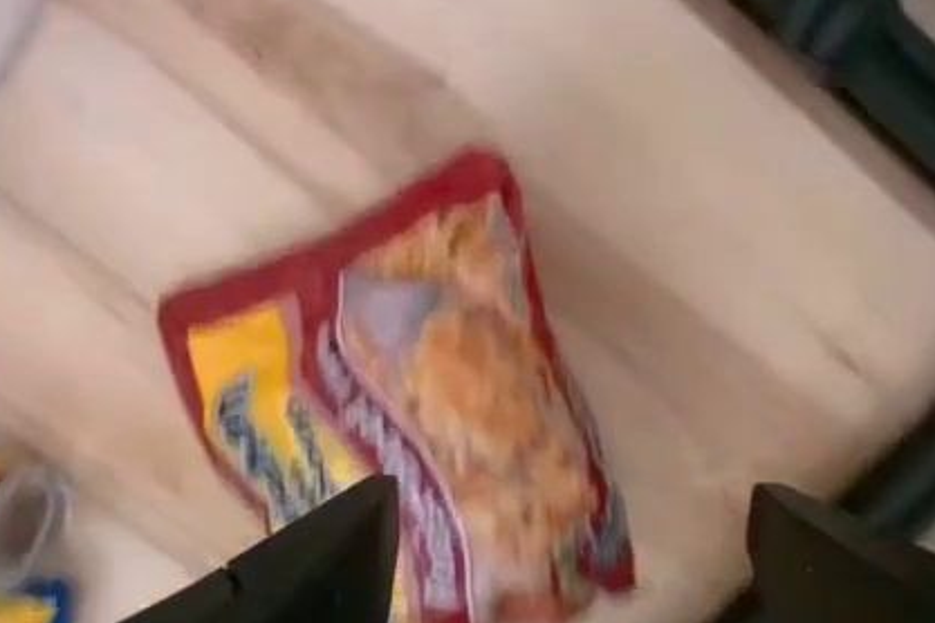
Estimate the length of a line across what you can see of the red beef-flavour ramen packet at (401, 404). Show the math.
True size ≈ 11.7 cm
Edges: (325, 238), (502, 620)
Size in the image = √((502 - 325)² + (620 - 238)²) = 421 px
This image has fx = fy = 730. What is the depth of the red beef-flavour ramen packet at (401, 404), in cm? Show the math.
Distance from the camera = focal length × true size / size in the image = 730 × 11.7 / 421 = 20.3 cm
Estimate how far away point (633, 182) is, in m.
0.210
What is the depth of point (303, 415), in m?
0.195
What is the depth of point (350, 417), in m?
0.191
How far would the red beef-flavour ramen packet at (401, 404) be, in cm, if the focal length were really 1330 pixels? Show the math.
Distance from the camera = focal length × true size / size in the image = 1330 × 11.7 / 421 = 37.0 cm
